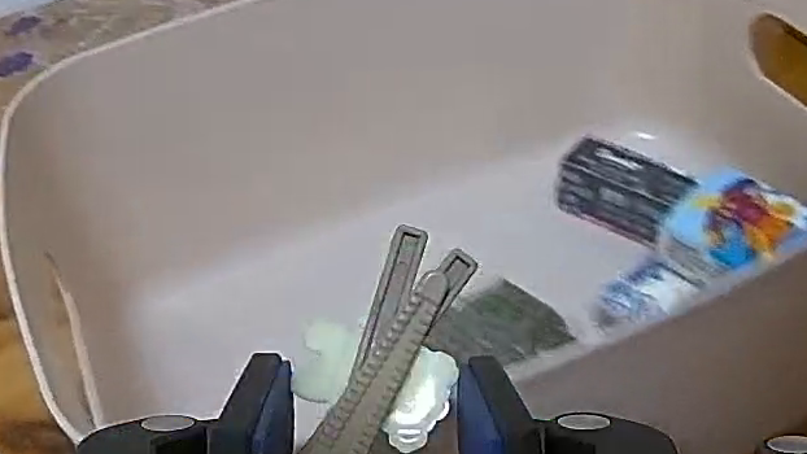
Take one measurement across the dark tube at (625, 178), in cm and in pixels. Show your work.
Real size ≈ 3.5 cm
Opposite edges: (604, 228), (637, 151)
Size in pixels = √((637 - 604)² + (228 - 151)²) = 84 px
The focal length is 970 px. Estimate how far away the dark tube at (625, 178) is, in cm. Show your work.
Depth = focal length · real size / size in pixels = 970 · 3.5 / 84 = 40.4 cm
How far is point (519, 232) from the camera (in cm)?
41.2
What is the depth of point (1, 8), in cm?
66.1
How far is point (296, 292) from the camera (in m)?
0.398
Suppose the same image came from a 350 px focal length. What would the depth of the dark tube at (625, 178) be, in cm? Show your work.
Depth = focal length · real size / size in pixels = 350 · 3.5 / 84 = 14.6 cm
